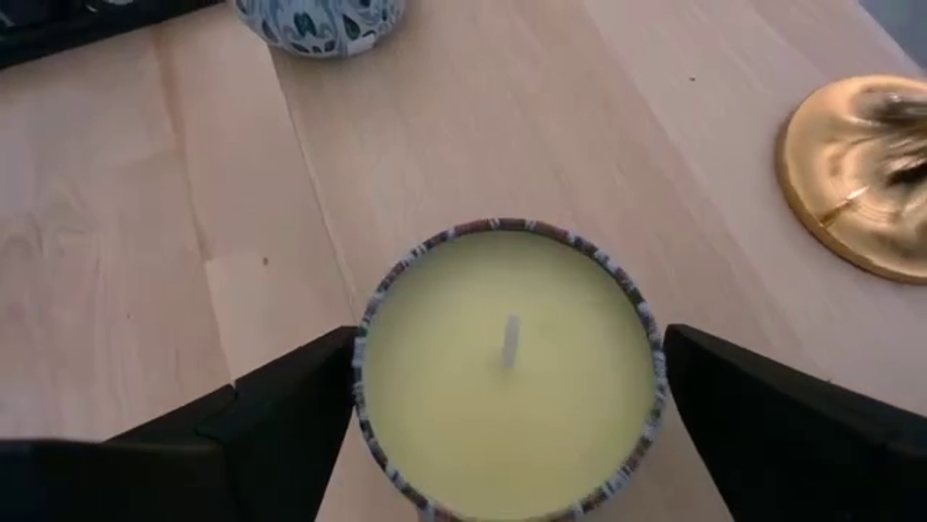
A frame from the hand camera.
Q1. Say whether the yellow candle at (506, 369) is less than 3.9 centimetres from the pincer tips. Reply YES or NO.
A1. YES

